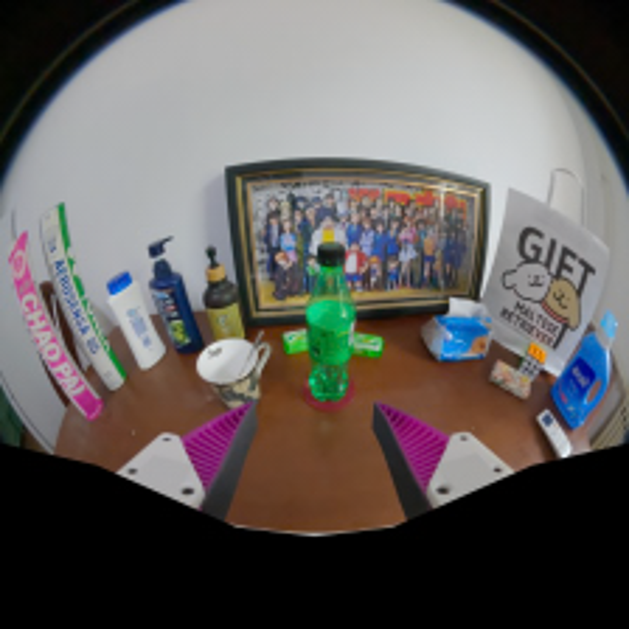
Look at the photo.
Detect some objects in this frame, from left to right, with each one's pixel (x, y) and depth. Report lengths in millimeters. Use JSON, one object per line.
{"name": "white bottle blue cap", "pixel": [116, 285], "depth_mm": 337}
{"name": "dark blue pump bottle", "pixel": [167, 287], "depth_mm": 388}
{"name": "olive pump bottle", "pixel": [220, 299], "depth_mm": 429}
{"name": "white patterned mug", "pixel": [234, 369], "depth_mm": 382}
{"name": "green plastic bottle", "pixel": [329, 310], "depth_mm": 281}
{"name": "framed group photo", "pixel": [414, 237], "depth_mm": 500}
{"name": "blue tissue pack", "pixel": [450, 338], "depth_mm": 420}

